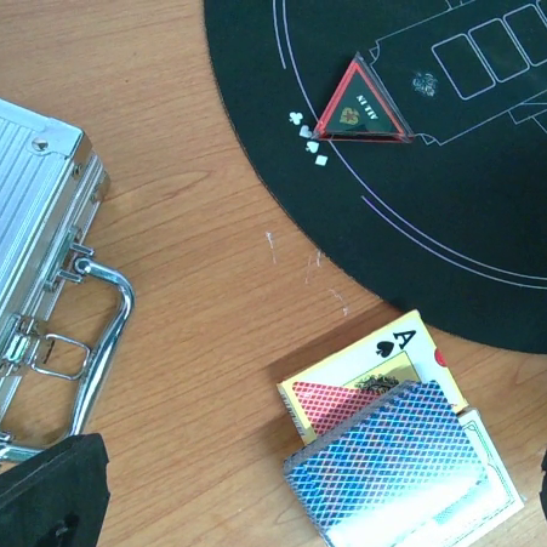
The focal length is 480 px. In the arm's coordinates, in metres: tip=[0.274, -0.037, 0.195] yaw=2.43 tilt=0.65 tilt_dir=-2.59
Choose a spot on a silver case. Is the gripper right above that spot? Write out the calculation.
Silver case: pixel (23, 181)
Where the gripper would land: (252, 410)
Offset right in the picture ≈ -0.107 m
Offset up in the picture ≈ 0.102 m
Picture right, in the arm's axes = (cos(yaw), sin(yaw)) = (cos(2.43), sin(2.43)) = (-0.757, 0.653)
Picture up, in the arm's axes = (-sin(yaw), cos(yaw)) = (-0.653, -0.757)
Move = offset right × picture right + offset up × picture up = -0.107 × (-0.757, 0.653) + 0.102 × (-0.653, -0.757) = (0.014, -0.147) m
New position = tip + move = (0.274, -0.037) + (0.014, -0.147) = (0.288, -0.184) m
Length of the move = √(0.014² + (-0.147)²) = 0.148 m
Lined up (within 0.02 m)? 0.148 ≥ 0.02, so no
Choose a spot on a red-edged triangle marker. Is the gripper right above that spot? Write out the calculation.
Red-edged triangle marker: pixel (363, 114)
Where the gripper would land: (252, 410)
Offset right in the picture ≈ 0.068 m
Offset up in the picture ≈ 0.189 m
Picture right, in the arm's axes = (cos(yaw), sin(yaw)) = (cos(2.43), sin(2.43)) = (-0.757, 0.653)
Picture up, in the arm's axes = (-sin(yaw), cos(yaw)) = (-0.653, -0.757)
Move = offset right × picture right + offset up × picture up = 0.068 × (-0.757, 0.653) + 0.189 × (-0.653, -0.757) = (-0.175, -0.099) m
New position = tip + move = (0.274, -0.037) + (-0.175, -0.099) = (0.099, -0.136) m
Length of the move = √((-0.175)² + (-0.099)²) = 0.201 m
Lined up (within 0.02 m)? 0.201 ≥ 0.02, so no
